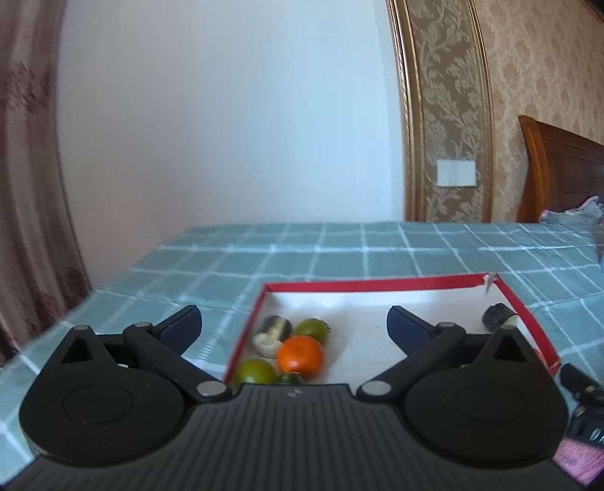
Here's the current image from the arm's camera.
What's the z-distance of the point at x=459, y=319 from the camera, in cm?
Its depth is about 29.1 centimetres.

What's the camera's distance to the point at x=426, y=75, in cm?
Looks like 71.8 centimetres.

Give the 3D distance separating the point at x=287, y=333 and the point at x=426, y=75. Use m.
The distance is about 0.876 metres.

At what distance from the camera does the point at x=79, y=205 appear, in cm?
Somewhere near 81.7 centimetres.

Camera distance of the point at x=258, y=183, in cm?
It's 87.7 centimetres away.

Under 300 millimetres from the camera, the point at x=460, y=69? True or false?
False

